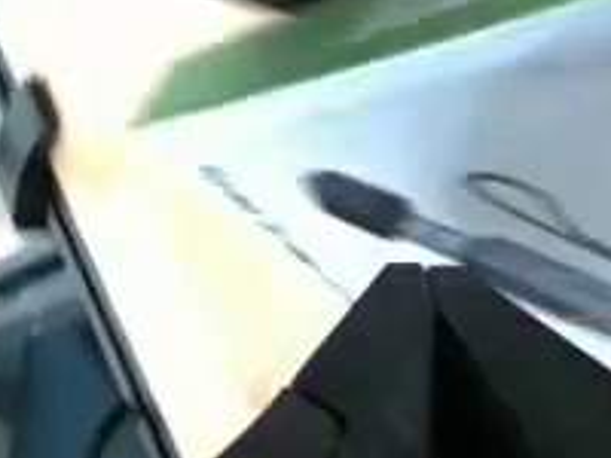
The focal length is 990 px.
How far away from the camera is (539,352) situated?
8.3cm

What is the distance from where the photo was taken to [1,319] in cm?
99.4

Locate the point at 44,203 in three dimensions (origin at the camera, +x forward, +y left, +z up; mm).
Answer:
(360, 94, 10)

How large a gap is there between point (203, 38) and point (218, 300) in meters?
0.069

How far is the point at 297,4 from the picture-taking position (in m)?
0.127

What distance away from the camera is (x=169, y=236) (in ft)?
0.933

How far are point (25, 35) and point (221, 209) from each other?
142 mm

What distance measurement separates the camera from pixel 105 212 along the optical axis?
31.8 cm

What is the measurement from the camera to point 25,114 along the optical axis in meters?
0.348

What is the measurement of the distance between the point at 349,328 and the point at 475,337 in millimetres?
11

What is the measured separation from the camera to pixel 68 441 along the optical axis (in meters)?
1.139

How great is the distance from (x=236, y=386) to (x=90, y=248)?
0.302 feet

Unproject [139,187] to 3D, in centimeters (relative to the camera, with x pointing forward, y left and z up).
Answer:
(29.6, 4.9, 1.3)

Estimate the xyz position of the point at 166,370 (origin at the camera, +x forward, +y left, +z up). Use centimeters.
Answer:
(29.5, 4.0, -4.1)

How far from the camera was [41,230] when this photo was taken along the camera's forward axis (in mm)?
370

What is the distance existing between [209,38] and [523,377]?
0.189 metres

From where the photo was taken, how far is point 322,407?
73 mm

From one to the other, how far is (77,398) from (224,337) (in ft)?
2.913
